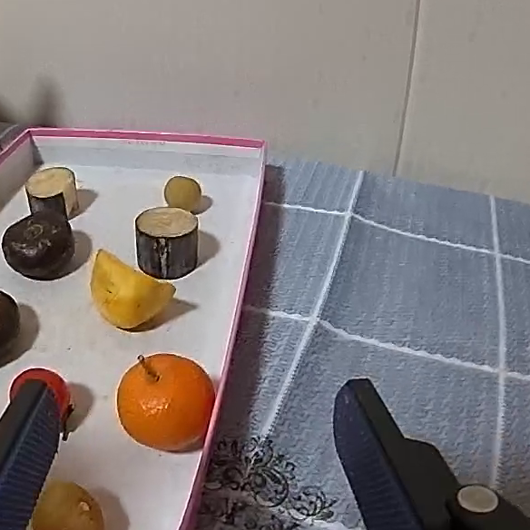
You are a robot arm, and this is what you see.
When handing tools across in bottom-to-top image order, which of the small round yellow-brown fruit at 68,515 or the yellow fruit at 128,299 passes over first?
the small round yellow-brown fruit

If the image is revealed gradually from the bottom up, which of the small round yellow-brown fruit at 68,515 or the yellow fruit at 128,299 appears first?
the small round yellow-brown fruit

